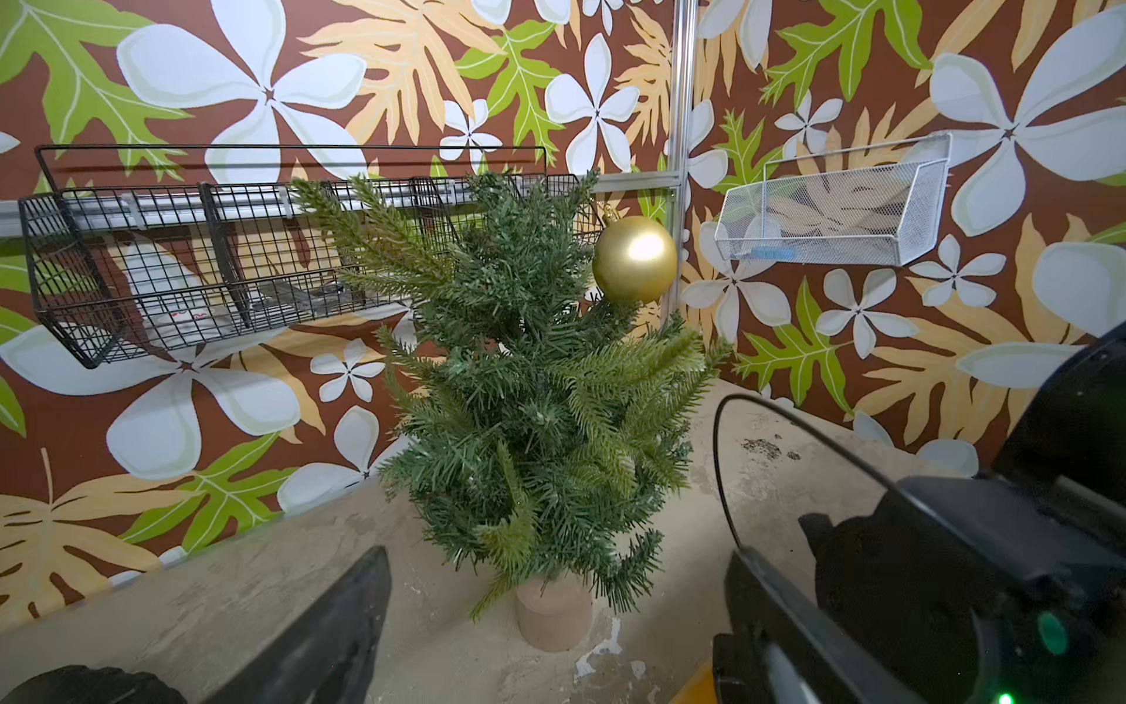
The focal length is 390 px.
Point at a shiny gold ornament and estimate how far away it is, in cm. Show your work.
Pixel: (635, 250)
Endpoints: (593, 259), (677, 259)
Size in pixels = 677 − 593 = 84 px
Physical size ≈ 5.5 cm
Distance = focal length × physical size / size in pixels = 390 × 5.5 / 84 = 25.5 cm
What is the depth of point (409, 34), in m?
0.51
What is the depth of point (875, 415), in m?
0.69
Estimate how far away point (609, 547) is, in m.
0.24
